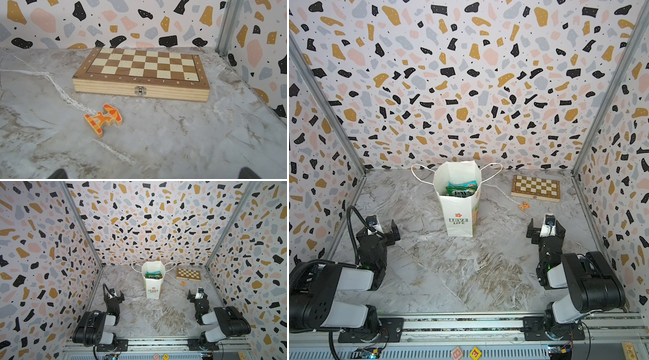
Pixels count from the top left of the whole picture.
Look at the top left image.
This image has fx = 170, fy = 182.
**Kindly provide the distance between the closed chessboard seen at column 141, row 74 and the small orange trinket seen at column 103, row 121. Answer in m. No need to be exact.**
0.11 meters.

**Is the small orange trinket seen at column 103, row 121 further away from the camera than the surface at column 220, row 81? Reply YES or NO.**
NO.

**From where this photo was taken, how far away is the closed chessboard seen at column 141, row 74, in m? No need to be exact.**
0.32 meters.

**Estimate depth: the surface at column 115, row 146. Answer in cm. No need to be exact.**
24 centimeters.

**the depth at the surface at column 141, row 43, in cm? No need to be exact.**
51 centimeters.

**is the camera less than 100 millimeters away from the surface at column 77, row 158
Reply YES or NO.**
NO.

